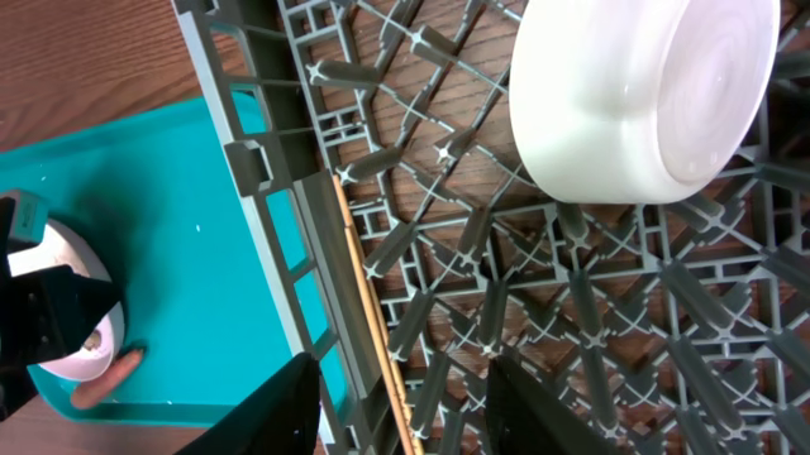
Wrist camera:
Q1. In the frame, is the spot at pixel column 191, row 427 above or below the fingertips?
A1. below

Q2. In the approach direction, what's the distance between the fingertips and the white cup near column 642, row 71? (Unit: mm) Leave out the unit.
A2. 68

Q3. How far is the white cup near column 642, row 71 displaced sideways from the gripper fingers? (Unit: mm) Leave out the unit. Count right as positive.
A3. +77

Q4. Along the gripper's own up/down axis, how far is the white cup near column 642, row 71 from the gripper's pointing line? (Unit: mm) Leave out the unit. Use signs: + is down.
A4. -62

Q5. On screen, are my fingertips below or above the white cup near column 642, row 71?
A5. below

